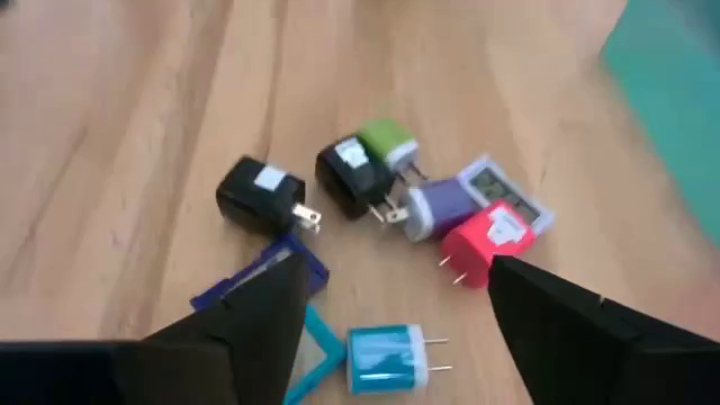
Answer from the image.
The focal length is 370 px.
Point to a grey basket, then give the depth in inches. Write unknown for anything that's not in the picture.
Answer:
unknown
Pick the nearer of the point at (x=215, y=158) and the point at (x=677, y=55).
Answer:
point at (x=215, y=158)
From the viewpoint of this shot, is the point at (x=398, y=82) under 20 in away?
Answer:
Yes
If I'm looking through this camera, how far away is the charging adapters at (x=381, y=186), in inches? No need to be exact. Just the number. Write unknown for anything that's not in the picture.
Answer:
8
